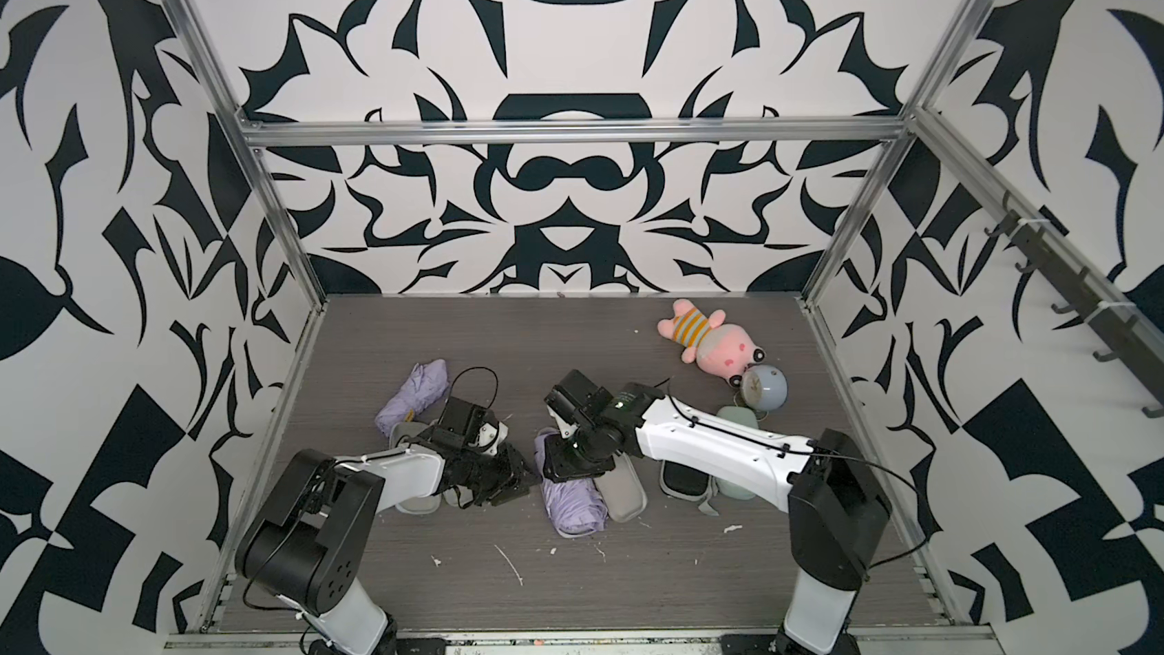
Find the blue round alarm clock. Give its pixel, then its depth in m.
(764, 388), 0.974 m
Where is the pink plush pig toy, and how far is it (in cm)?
(723, 350), 104.9 cm
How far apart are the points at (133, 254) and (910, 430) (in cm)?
129.2
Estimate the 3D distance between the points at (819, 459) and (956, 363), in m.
0.518
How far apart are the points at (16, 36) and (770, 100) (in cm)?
103.8
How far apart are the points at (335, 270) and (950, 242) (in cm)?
120.4
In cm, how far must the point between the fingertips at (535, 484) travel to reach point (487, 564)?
14.9
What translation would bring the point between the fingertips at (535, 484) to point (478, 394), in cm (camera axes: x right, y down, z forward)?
-9.3, -16.0, -4.9
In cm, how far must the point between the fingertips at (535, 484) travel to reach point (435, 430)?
22.9
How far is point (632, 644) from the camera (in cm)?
78.5
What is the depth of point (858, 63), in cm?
87.4
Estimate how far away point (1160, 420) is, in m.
0.539
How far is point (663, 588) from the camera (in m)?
0.823
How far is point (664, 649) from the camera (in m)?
0.775
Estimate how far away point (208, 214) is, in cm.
88.6
